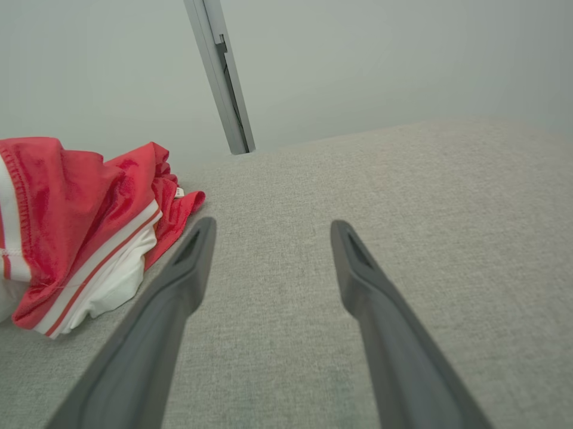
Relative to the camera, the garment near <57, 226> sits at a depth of 0.18 m.
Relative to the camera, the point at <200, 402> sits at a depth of 0.15 m.
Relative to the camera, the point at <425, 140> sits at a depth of 0.35 m.
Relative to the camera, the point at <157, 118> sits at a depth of 0.67 m.
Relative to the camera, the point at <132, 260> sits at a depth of 0.22 m.
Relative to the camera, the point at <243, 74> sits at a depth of 0.62 m.
